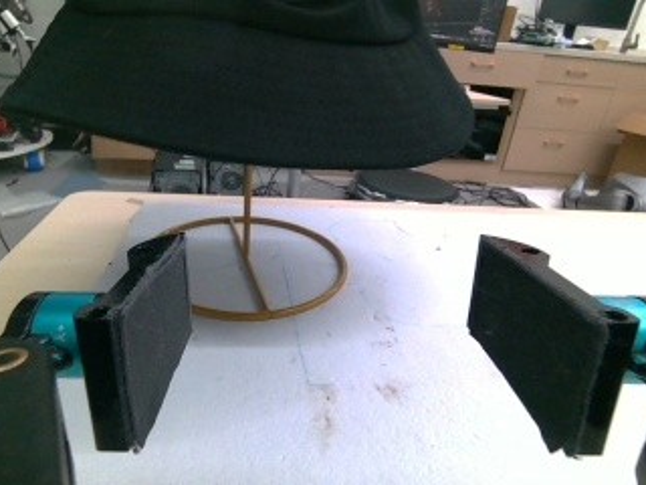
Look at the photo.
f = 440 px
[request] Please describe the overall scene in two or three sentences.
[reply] A black brimmed hat rests on a gold-coloured wire stand with a circular base, which stands on a pale-covered table between two dark gripper jaws. Behind the table is a cluttered room with wooden drawers, cables and assorted equipment.
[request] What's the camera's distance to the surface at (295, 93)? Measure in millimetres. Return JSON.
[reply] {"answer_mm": 188}
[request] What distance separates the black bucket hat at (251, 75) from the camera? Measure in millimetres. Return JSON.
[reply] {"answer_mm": 183}
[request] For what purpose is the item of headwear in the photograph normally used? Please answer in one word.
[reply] Wearing
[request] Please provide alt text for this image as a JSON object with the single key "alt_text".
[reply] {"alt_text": "A robotic gripper with two dark jaws facing a black hat on a gold-coloured wire stand in a cluttered workspace."}
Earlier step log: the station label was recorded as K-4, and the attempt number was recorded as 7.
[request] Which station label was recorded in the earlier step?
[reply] The recorded station label was K-4.
